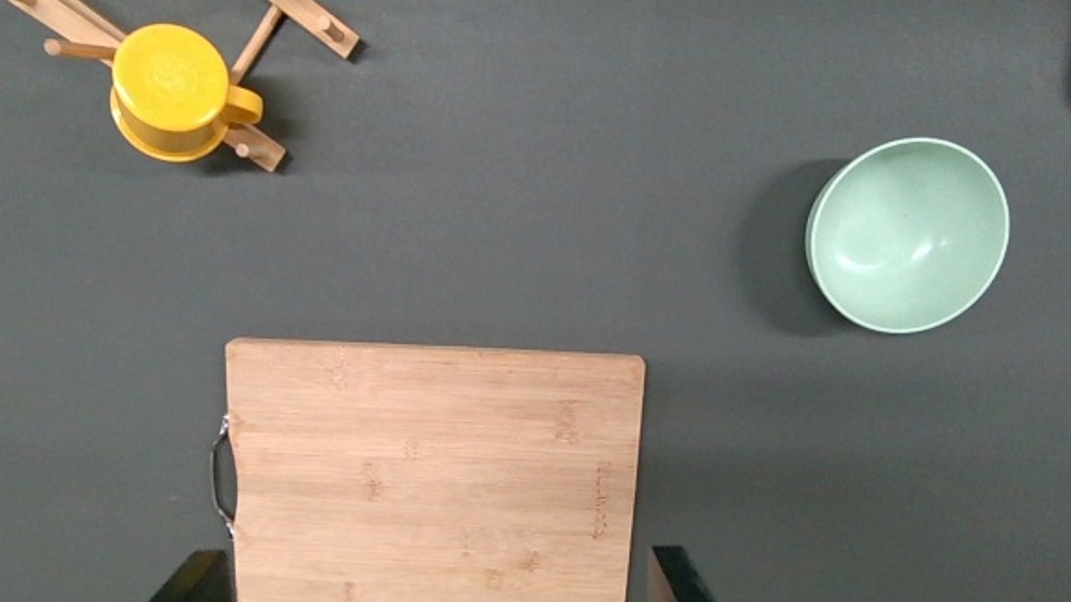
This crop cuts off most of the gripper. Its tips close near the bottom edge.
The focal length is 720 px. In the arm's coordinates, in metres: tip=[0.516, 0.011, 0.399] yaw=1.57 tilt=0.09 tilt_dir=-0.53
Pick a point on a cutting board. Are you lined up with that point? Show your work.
Cutting board: pixel (422, 483)
Going straight down, the gripper lands at: (499, 316)
Error right in the image ~ -0.064 m
Error up in the image ~ -0.135 m
Image right, in the arm's axes = (cos(yaw), sin(yaw)) = (cos(1.57), sin(1.57)) = (0.001, 1.000)
Image up, in the arm's axes = (-sin(yaw), cos(yaw)) = (-1.000, 0.001)
Move = error right * image right + error up * image up = -0.064 * (0.001, 1.000) + (-0.135) * (-1.000, 0.001) = (0.135, -0.064) m
Target = tip + move = (0.516, 0.011) + (0.135, -0.064) = (0.651, -0.053) m
Distance to move = sqrt(0.135**2 + (-0.064)**2) = 0.149 m
Lined up (within 0.02 m)? 0.149 >= 0.02, so no
